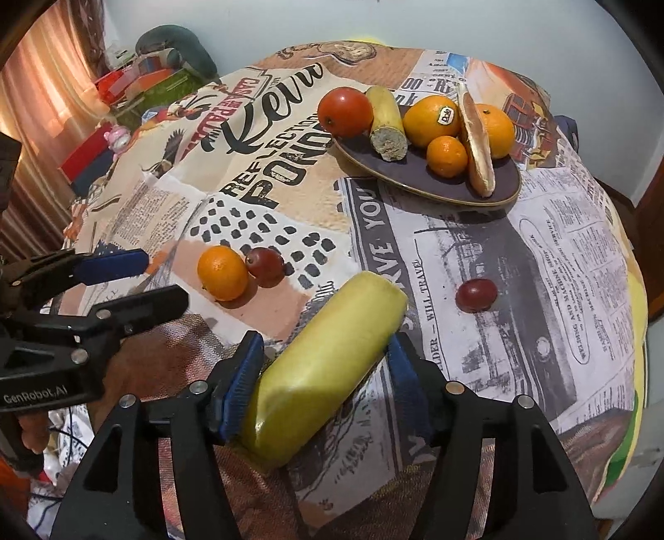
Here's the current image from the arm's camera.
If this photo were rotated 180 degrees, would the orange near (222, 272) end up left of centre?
No.
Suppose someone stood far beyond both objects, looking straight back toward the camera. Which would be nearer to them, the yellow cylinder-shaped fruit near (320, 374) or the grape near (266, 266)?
The grape.
